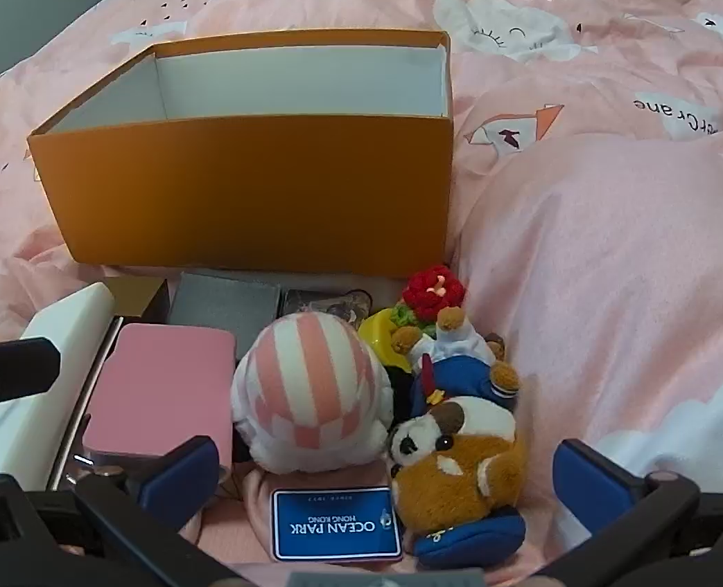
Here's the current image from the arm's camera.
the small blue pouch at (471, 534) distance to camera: 0.20m.
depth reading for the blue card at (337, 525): 0.24m.
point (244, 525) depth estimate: 0.24m.
